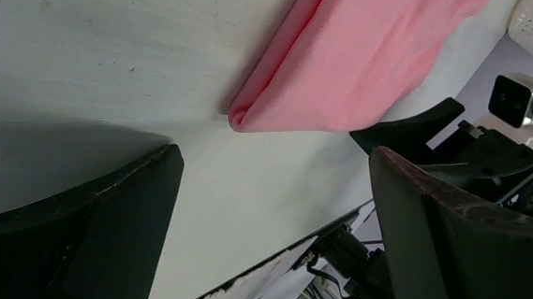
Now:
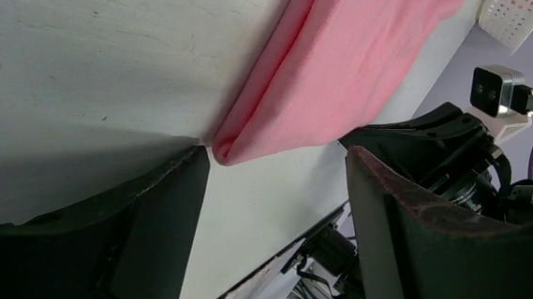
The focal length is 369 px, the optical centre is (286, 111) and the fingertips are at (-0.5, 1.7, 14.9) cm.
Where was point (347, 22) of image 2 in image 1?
[364, 2]
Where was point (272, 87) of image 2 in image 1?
[288, 58]
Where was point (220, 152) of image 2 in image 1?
[235, 119]
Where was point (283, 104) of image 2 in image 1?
[298, 75]
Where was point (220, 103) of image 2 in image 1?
[238, 71]
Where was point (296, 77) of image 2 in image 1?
[312, 47]
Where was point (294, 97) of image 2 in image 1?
[309, 70]
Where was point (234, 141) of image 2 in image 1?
[249, 108]
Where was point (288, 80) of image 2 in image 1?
[304, 51]
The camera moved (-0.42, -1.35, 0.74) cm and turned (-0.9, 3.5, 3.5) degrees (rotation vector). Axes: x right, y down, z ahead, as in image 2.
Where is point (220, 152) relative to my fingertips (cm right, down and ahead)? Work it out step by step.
Match in image 1: (235, 119)
Lens distortion: small
Corrected for the turn = (235, 119) rotated by (0.9, -3.5, -3.5) degrees = (212, 117)
Disparity in y = 117 − 152 = -35 px
Pixels from centre = 117 − 111 = 6 px
Depth = (focal length × move down − pixels from centre × move ahead) ÷ disparity = (369 × (-1.35) − 6 × 0.74) ÷ (-35) = (-498.15 − 4.44) ÷ (-35) = -502.59 ÷ (-35) = 14.4 cm
Right of the camera = (x − centre x) × depth ÷ focal length = (220 − 286) × 14.4 ÷ 369 = -2.6 cm
Down from the camera = (y − centre y) × depth ÷ focal length = (152 − 111) × 14.4 ÷ 369 = 1.6 cm
Offset = (right, down, depth) − fingertips = (-2.6, 1.6, 14.4) − (-0.5, 1.7, 14.9) = (-2.1, -0.1, -0.5) cm
Would the fingertips close on that exact spot? maybe
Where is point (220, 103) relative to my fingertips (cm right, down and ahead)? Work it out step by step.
Match in image 1: (238, 71)
Lens distortion: small
Corrected for the turn = (238, 71) rotated by (0.9, -3.5, -3.5) degrees = (212, 68)
Disparity in y = 68 − 103 = -35 px
Pixels from centre = 68 − 111 = -43 px
Depth = (focal length × move down − pixels from centre × move ahead) ÷ disparity = (369 × (-1.35) − (-43) × 0.74) ÷ (-35) = (-498.15 − (-31.82)) ÷ (-35) = -466.33 ÷ (-35) = 13.3 cm
Right of the camera = (x − centre x) × depth ÷ focal length = (220 − 286) × 13.3 ÷ 369 = -2.4 cm
Down from the camera = (y − centre y) × depth ÷ focal length = (103 − 111) × 13.3 ÷ 369 = -0.3 cm
Offset = (right, down, depth) − fingertips = (-2.4, -0.3, 13.3) − (-0.5, 1.7, 14.9) = (-1.9, -2.0, -1.6) cm
Would the fingertips close on that exact spot? no
